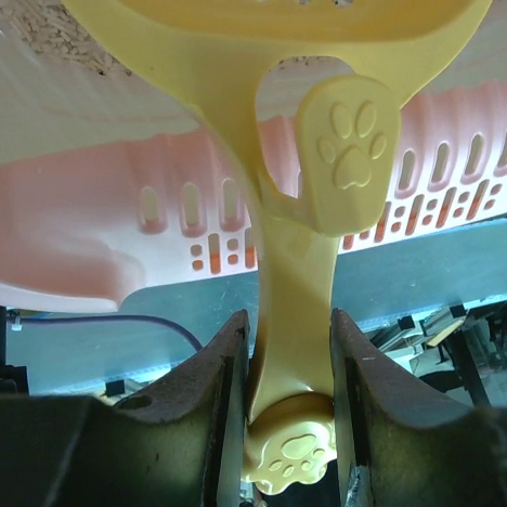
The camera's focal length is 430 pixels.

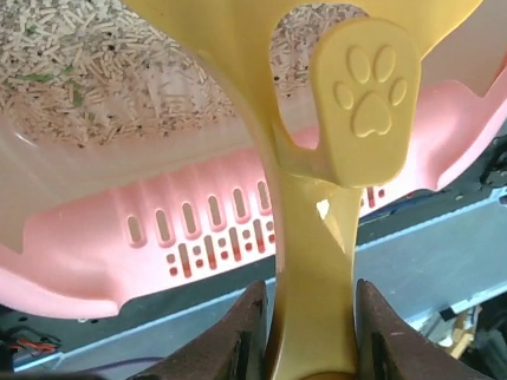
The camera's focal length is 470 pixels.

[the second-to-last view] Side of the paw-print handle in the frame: right.
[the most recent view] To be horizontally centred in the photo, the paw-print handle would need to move left.
